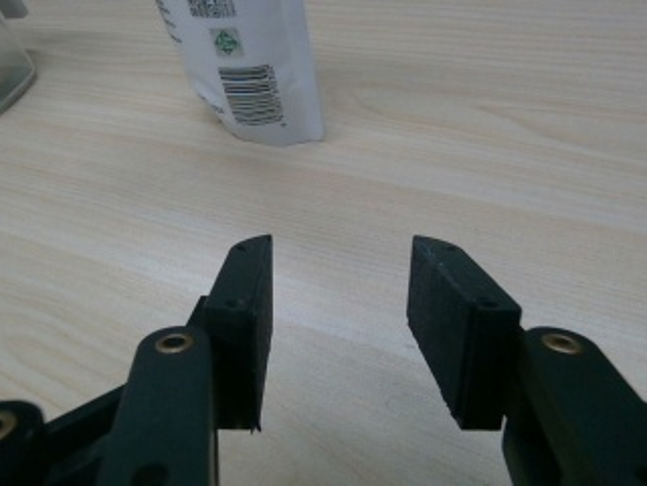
1. Camera-to-point [340, 329] range?
The depth is 15.8 centimetres.
2. Can you measure point [401, 430] to point [490, 256]?
I get 7.7 centimetres.
3. What is the depth value of point [156, 306]?
Close to 17.1 centimetres.
4. Please compute the straight-line distance between point [180, 331] and point [156, 306].
Estimated: 11.0 centimetres.
